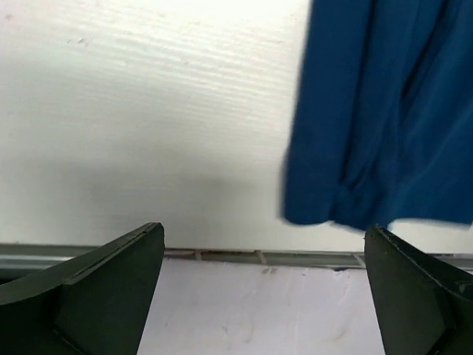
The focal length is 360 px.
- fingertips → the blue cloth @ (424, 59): 0.181 meters
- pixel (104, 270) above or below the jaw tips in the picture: below
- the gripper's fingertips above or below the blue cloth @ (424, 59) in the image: below
